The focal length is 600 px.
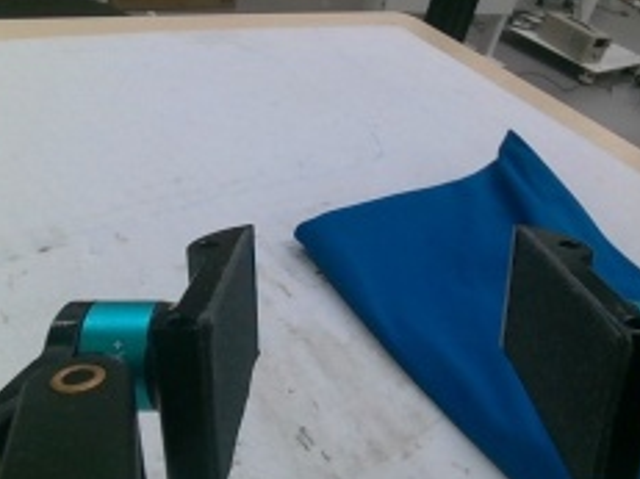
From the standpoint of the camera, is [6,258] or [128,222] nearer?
[6,258]

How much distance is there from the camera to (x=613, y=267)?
33.8 cm

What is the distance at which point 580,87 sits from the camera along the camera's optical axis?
8.589 ft

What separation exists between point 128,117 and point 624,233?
0.320m

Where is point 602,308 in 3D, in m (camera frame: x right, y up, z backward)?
(0.039, -0.009, -0.081)

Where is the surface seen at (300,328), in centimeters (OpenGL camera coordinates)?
(-0.8, -3.8, -25.6)

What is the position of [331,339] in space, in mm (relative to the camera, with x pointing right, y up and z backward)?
(5, -43, -255)

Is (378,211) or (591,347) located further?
(378,211)

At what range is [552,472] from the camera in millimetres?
218

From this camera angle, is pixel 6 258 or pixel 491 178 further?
pixel 491 178

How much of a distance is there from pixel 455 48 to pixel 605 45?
7.854ft

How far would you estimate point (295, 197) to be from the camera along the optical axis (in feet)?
1.093

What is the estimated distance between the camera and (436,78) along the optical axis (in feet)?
1.734

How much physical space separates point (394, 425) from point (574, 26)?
2.824 metres

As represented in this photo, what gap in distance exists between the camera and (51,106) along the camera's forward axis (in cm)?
35.0

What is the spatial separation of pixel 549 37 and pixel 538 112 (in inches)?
98.30

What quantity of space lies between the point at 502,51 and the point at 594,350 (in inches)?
114.75

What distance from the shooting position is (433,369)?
250 millimetres

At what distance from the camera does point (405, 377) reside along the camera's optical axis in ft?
0.811

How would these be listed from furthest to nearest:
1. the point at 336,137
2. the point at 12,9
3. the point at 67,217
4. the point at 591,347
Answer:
the point at 12,9, the point at 336,137, the point at 67,217, the point at 591,347

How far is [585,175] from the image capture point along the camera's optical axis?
445mm

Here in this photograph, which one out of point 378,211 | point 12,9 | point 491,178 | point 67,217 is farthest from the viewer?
point 12,9
